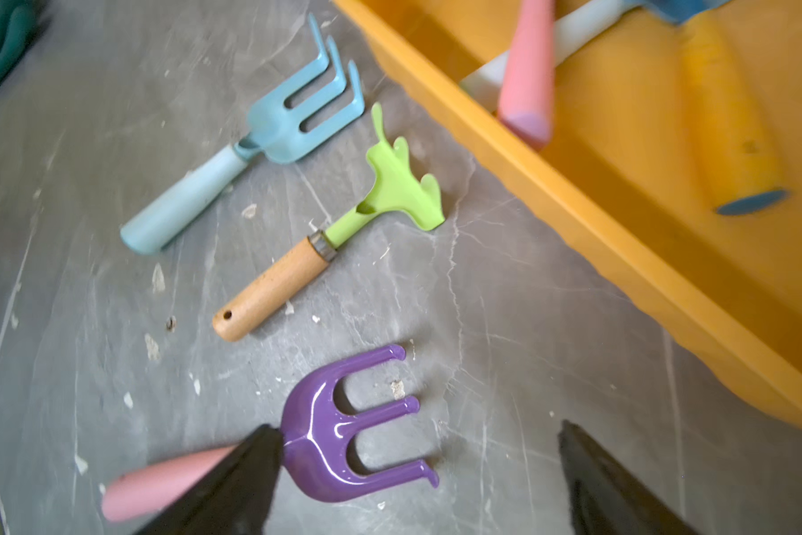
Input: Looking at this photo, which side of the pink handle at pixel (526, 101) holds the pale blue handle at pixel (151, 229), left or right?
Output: left
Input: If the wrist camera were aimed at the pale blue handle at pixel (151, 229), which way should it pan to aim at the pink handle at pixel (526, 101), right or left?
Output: right
